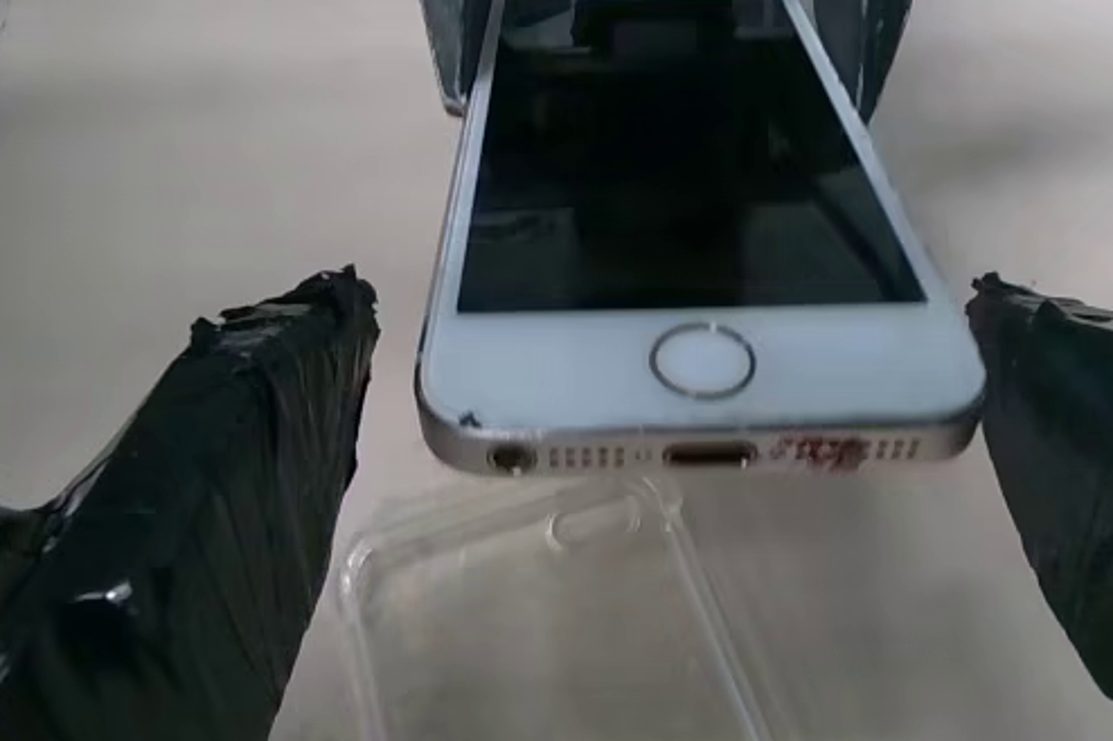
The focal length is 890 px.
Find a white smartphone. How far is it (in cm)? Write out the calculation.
Pixel: (686, 278)
Edges: (447, 219), (902, 213)
Size in the image = sqrt((902 - 447)**2 + (219 - 213)**2) = 455 px
Physical size ~ 5.9 cm
Distance from the camera = focal length * physical size / size in the image = 890 * 5.9 / 455 = 11.5 cm
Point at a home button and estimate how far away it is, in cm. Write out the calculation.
Pixel: (706, 361)
Edges: (650, 361), (755, 361)
Size in the image = 755 - 650 = 105 px
Physical size ~ 1.1 cm
Distance from the camera = focal length * physical size / size in the image = 890 * 1.1 / 105 = 9.3 cm
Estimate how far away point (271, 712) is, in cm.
7.2
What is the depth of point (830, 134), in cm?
12.8
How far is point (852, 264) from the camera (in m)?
0.107
